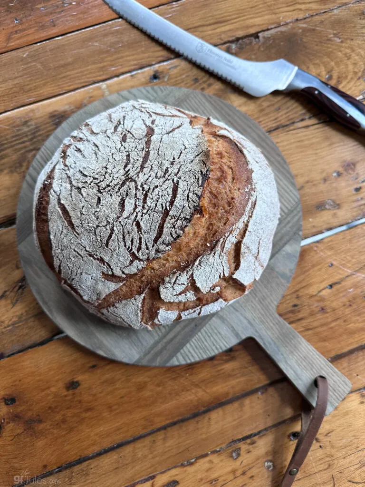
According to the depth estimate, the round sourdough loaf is 0.388 meters from the camera.
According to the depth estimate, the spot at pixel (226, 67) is 0.509 meters from the camera.
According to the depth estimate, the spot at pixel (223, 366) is 0.509 meters from the camera.
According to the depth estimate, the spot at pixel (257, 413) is 0.509 meters from the camera.
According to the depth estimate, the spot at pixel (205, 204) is 0.389 meters from the camera.
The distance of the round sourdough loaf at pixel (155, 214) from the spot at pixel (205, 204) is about 0.045 meters.
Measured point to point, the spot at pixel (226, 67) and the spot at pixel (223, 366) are 0.344 meters apart.
